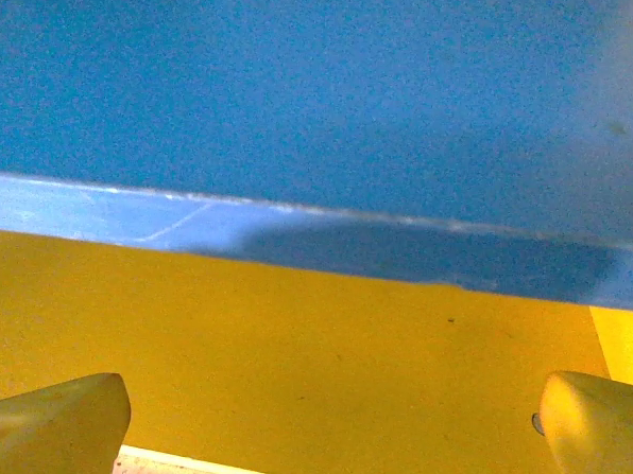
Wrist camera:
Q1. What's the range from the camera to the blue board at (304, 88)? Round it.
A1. The blue board at (304, 88) sits about 0.07 meters away.

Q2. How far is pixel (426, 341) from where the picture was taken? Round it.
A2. 0.18 meters, roughly.

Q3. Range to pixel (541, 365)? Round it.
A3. 0.17 meters.

